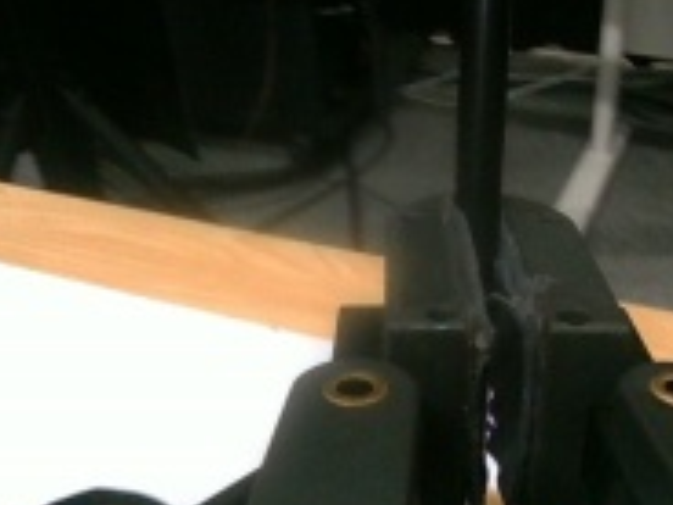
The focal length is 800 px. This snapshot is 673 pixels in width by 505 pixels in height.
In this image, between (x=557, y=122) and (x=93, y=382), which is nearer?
(x=93, y=382)

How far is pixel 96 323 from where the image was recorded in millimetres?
437

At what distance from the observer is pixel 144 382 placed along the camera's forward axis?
39.7 centimetres

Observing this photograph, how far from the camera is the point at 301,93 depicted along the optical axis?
1634mm

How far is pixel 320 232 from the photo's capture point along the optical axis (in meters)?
1.606

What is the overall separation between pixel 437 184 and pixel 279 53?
17.27 inches

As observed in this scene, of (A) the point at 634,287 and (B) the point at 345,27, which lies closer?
(A) the point at 634,287

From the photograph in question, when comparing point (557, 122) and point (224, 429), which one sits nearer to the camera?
point (224, 429)

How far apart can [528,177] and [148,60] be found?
825mm

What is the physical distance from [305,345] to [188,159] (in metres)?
1.414

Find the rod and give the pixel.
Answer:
[488,12]

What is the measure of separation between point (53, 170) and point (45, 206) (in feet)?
3.500

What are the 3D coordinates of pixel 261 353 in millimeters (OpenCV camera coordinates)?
(-37, 50, 404)

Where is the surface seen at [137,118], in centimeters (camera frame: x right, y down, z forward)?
(-40.2, -27.4, 164.5)

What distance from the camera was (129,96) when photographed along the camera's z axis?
1.614m

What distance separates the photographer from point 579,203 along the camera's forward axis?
157.4cm

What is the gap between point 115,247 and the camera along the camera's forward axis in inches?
20.88

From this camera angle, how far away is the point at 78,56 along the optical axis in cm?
156.9
